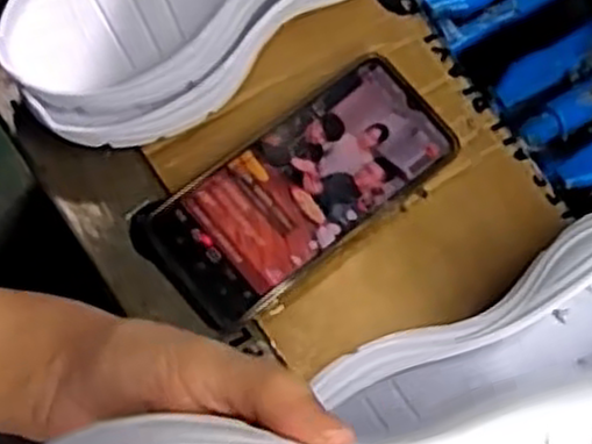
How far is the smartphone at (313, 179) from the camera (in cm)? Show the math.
Opposite edges: (171, 283), (415, 89)
Real span across the view ≈ 16.8 cm
Span in the image = √((415 − 171)² + (283 − 89)²) = 312 px
Focal length ≈ 860 px
Depth = focal length × real span ÷ span in the image = 860 × 16.8 ÷ 312 = 46.3 cm
